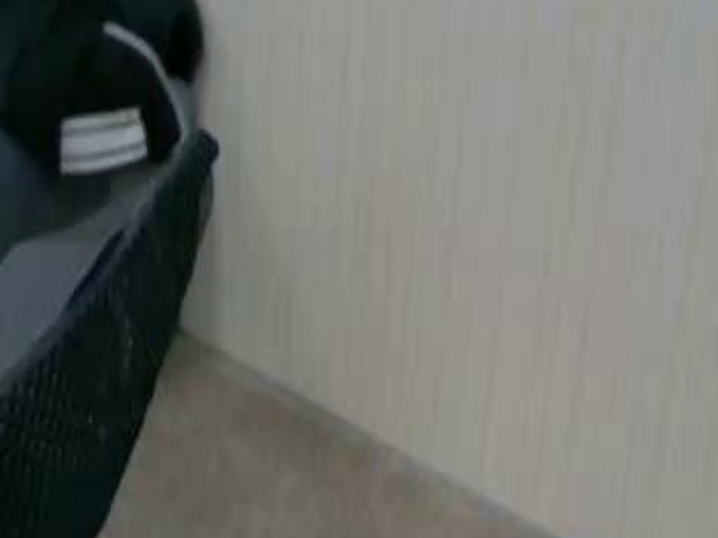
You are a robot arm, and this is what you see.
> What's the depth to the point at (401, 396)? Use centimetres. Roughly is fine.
Depth: 90 cm.
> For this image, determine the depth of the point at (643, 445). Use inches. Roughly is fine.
I'd say 29 in.
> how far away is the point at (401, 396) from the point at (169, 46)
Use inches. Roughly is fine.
Best guess: 17 in.
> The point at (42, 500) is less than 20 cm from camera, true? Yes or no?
yes
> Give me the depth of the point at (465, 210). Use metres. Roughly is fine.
Roughly 0.80 m from the viewpoint.
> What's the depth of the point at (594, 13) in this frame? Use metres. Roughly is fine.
0.67 m or so.
